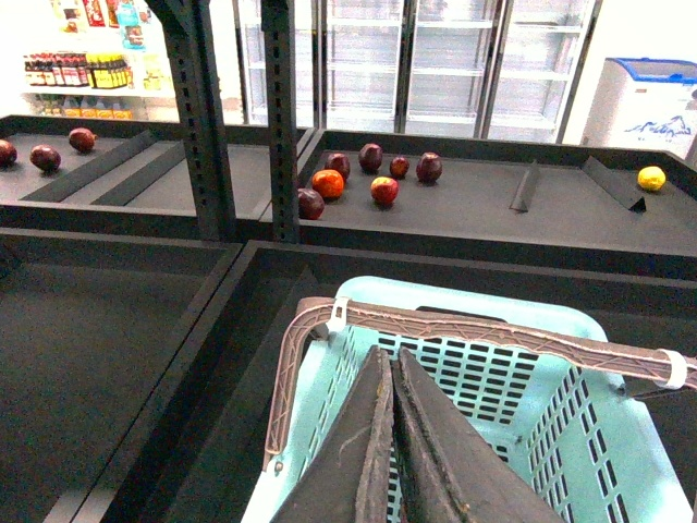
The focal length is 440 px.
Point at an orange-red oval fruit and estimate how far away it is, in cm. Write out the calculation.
Pixel: (328, 180)
Opposite edges: (312, 184), (343, 184)
Span in pixels = 343 − 312 = 31 px
Actual span ≈ 8.6 cm
Depth = focal length × actual span / span in pixels = 440 × 8.6 / 31 = 122.1 cm
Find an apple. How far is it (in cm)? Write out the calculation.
Pixel: (383, 187)
Opposite edges: (370, 191), (398, 191)
Span in pixels = 398 − 370 = 28 px
Actual span ≈ 7.3 cm
Depth = focal length × actual span / span in pixels = 440 × 7.3 / 28 = 114.7 cm
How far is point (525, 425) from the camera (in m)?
0.536
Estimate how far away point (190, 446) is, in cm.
53.5
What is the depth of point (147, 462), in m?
0.478
